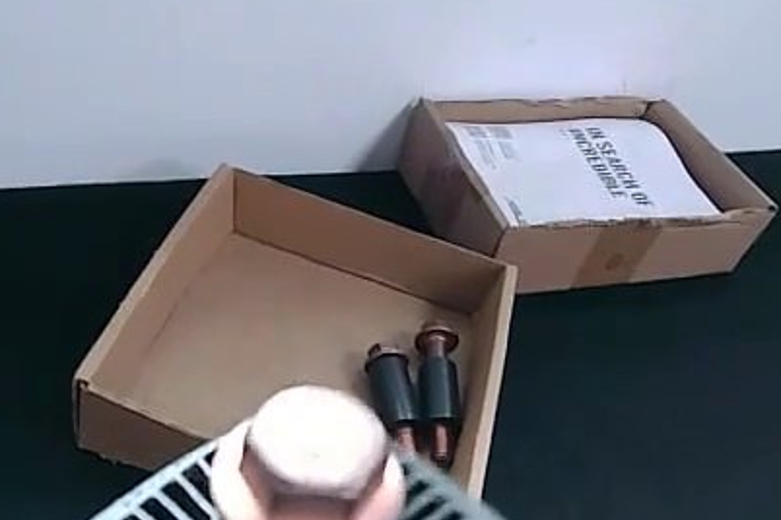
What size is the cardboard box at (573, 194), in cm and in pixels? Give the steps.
Physical span ≈ 21.3 cm
Edge pixels: (417, 196), (762, 192)
Apparent span = √((762 - 417)² + (196 - 192)²) = 345 px
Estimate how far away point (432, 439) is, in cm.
37.7
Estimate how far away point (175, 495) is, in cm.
10.3
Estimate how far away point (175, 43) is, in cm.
42.5
